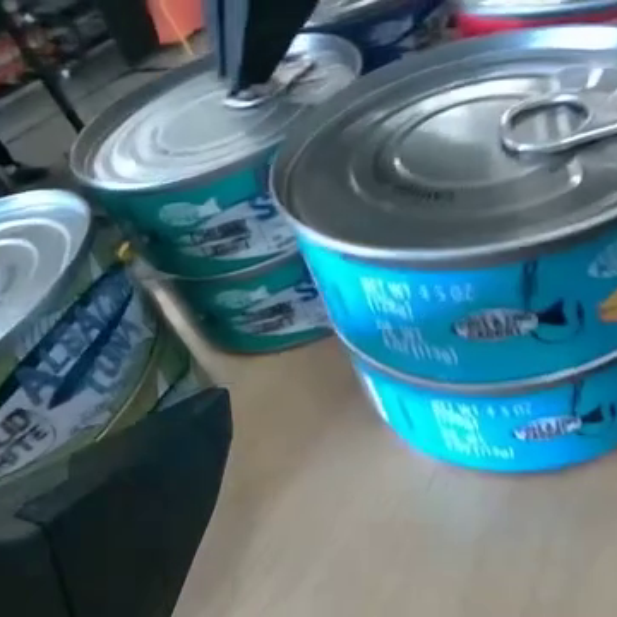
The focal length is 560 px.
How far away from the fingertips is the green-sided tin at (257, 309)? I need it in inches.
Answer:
3 inches.
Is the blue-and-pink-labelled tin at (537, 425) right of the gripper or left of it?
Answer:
From what I can see, right.
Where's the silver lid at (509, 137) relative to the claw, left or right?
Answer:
Confirmed: right.
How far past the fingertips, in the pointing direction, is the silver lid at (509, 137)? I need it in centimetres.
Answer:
That'd be 1 centimetre.
